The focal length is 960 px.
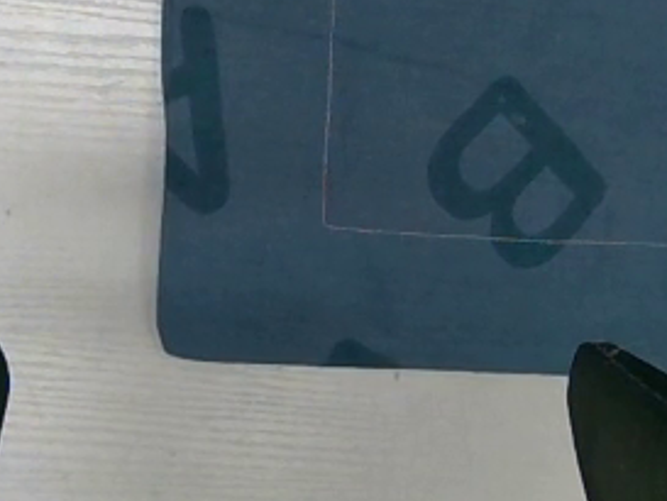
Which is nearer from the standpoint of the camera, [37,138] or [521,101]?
[37,138]

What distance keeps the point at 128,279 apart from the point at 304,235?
57 millimetres

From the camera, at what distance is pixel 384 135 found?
11.92 inches

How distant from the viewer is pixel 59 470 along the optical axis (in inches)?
11.96

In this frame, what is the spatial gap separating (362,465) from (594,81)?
0.484 ft

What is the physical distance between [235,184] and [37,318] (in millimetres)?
74

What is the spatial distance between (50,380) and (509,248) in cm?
15.3

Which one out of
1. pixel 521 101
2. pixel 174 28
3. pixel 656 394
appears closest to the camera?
pixel 656 394

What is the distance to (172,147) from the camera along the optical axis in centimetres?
29.3

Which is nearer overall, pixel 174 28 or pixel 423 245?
pixel 174 28

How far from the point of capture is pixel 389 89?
0.301 m

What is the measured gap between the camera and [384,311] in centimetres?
31.1

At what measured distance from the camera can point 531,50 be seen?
0.306m

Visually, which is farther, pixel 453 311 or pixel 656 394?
pixel 453 311

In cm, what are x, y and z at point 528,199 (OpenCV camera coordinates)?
(6.4, -1.7, 31.3)

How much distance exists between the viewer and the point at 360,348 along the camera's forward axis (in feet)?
1.023

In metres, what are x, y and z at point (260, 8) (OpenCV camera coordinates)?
(-0.022, -0.074, 0.291)

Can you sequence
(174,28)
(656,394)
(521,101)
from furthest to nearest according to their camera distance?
1. (521,101)
2. (174,28)
3. (656,394)

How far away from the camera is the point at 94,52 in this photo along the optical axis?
0.943 ft

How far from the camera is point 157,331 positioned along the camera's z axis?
30.2 centimetres

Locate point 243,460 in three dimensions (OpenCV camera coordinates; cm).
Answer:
(-3.0, 6.9, 31.3)

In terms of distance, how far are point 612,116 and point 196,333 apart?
0.152m

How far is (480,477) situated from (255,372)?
0.086m
